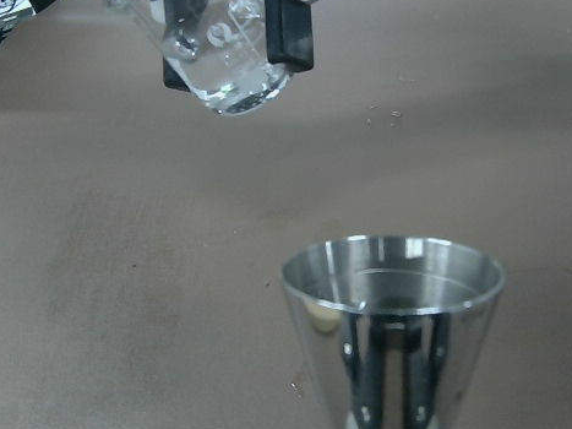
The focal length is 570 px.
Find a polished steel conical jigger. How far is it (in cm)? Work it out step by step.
Location: (392, 311)
Edges: (303, 348), (479, 348)
Span in pixels = 479 - 303 = 176 px
True span ≈ 3.3 cm
Distance from the camera = focal length * true span / span in pixels = 570 * 3.3 / 176 = 10.7 cm
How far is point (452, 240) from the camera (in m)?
0.360
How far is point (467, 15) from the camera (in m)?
0.609
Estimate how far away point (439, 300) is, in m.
0.132
